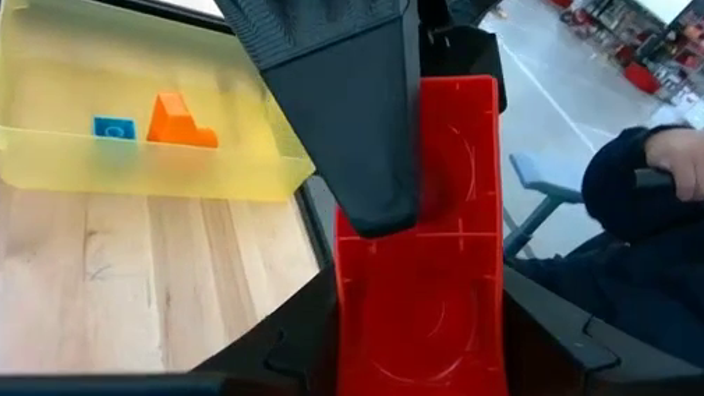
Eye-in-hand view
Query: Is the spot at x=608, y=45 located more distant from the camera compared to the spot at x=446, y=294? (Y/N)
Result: Y
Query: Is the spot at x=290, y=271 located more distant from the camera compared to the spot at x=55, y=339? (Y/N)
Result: Y
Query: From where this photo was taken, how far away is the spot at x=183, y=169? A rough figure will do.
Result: Around 380 mm.
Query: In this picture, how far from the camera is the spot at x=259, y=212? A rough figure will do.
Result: Its depth is about 435 mm.
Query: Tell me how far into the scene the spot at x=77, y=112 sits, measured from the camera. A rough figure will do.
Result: The spot at x=77, y=112 sits about 419 mm away.
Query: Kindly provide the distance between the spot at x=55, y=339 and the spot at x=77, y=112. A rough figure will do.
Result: I'd say 221 mm.
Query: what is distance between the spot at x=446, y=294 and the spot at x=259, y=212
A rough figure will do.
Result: Somewhere around 368 mm.
